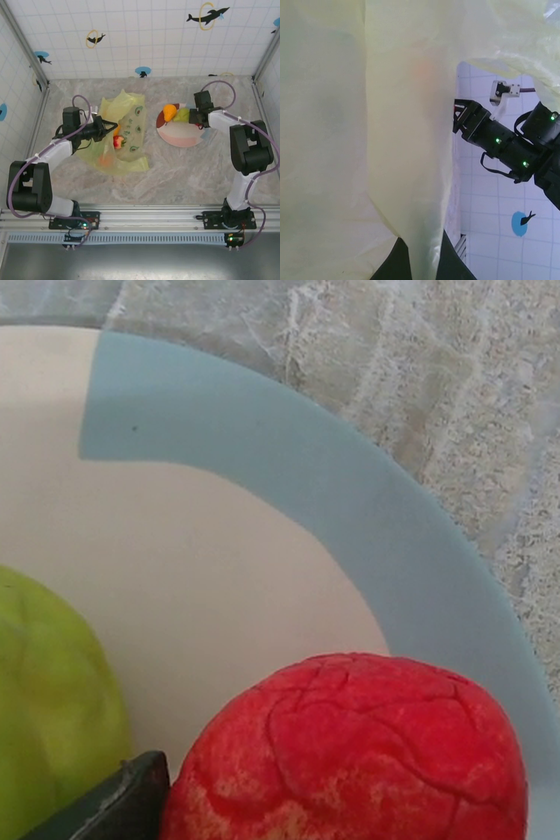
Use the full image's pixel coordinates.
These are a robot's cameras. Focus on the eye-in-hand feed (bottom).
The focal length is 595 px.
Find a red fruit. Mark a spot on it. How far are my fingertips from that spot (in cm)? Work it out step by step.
Where the fingertips would meet: at (383, 783), depth ≈ 9.5 cm
Red fruit: at (342, 786), depth ≈ 7.7 cm
Ahead = object depth − fingertip depth = 7.7 − 9.5 = -1.8 cm
Right of the fingertips ≈ -0.6 cm
Down from the fingertips ≈ -0.6 cm
Total distance = √(ahead² + right² + down²) = √((-1.8)² + (-0.6)² + (-0.6)²) = 2.0 cm
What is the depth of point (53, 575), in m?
0.14
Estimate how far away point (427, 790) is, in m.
0.08
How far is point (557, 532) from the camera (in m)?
0.15
